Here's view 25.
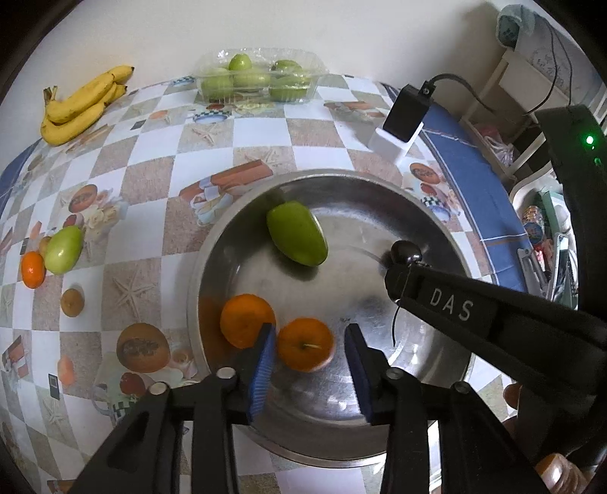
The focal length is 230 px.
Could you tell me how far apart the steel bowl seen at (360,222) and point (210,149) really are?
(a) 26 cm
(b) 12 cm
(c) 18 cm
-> (c)
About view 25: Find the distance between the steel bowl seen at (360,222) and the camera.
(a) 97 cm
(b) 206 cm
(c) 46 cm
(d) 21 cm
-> (d)
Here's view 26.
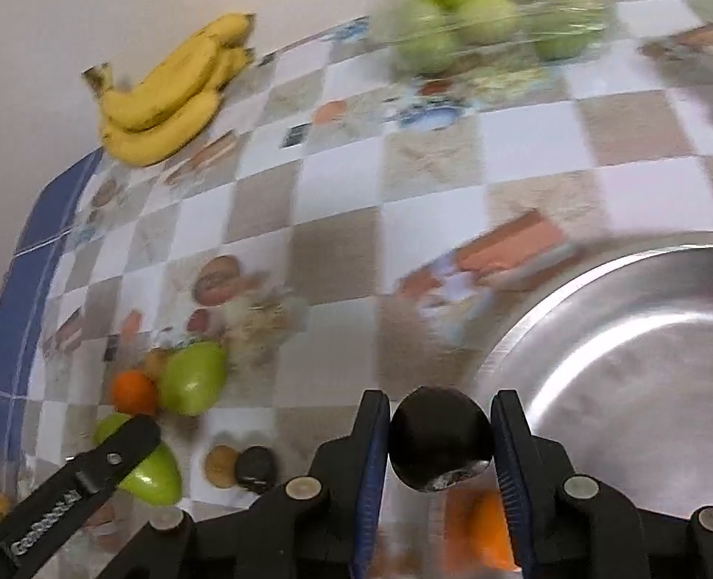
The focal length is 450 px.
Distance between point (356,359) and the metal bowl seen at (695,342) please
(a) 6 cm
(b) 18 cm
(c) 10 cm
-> (b)
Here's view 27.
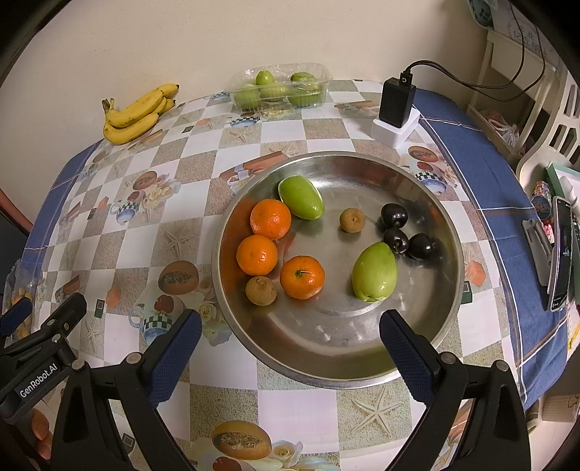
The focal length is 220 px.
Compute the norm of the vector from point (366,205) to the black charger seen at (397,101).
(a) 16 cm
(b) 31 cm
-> (a)
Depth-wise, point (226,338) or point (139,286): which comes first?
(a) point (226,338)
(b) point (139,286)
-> (a)
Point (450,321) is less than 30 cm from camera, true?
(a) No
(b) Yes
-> (b)
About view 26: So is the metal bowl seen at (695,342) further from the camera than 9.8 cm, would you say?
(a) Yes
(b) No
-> (a)
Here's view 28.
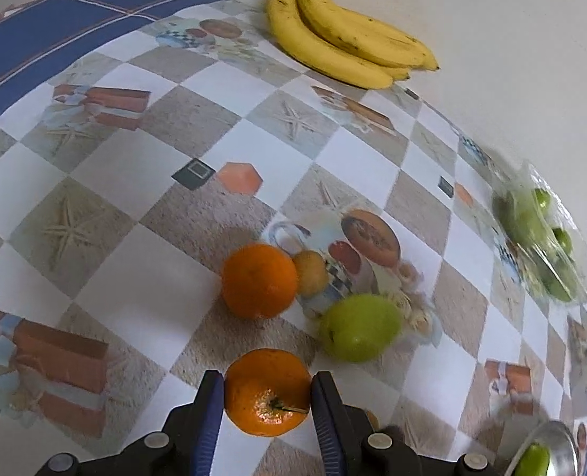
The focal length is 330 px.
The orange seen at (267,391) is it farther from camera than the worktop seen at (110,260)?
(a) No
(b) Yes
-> (a)
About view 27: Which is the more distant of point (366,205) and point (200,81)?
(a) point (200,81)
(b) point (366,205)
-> (a)
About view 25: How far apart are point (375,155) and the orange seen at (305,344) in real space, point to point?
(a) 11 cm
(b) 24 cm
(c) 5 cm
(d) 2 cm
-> (b)
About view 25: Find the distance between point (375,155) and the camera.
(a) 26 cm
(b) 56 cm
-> (a)
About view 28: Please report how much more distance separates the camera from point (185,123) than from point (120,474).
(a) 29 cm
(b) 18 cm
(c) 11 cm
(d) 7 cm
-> (b)
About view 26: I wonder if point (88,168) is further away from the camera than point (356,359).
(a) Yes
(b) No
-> (a)
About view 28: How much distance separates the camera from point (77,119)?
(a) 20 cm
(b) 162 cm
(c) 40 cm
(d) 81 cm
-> (a)
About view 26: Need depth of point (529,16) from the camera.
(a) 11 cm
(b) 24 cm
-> (b)
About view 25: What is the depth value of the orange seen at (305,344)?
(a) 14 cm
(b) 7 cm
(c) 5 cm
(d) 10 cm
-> (a)
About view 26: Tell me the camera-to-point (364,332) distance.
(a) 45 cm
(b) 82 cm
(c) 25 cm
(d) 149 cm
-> (c)
